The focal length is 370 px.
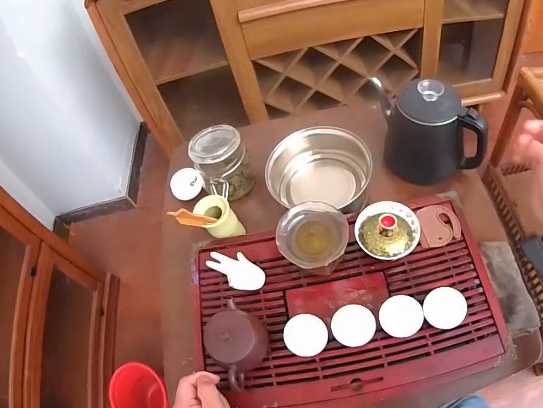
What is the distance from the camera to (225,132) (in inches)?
24.38

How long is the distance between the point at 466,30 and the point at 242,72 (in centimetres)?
114.0

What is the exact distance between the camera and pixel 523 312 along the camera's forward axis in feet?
1.394

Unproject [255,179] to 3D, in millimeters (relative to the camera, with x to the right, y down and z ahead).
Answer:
(-30, -44, 685)

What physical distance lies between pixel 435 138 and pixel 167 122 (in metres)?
0.944

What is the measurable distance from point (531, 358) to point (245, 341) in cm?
41.0

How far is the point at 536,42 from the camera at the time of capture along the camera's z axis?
1.404 m

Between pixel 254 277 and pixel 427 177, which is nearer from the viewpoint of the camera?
pixel 254 277

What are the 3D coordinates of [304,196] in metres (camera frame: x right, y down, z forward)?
(0.055, -0.013, 0.611)

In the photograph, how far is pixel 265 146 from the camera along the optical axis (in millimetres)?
751

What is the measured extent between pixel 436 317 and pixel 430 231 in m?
0.142

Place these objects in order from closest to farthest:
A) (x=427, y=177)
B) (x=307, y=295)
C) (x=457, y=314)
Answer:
(x=457, y=314), (x=307, y=295), (x=427, y=177)

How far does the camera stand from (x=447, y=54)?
1581 mm

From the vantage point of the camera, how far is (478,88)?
1226mm

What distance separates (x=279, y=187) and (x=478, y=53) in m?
1.472

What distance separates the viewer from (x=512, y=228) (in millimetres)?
904

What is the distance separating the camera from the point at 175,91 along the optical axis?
1.440 m

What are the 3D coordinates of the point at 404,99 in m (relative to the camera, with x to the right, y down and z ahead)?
(0.200, -0.159, 0.525)

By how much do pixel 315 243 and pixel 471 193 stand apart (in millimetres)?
330

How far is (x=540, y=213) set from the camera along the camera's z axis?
36.0 cm

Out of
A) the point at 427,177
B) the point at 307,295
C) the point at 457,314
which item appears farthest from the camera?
the point at 427,177

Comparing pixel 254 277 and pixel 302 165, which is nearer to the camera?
pixel 254 277

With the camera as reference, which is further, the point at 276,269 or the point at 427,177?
the point at 427,177
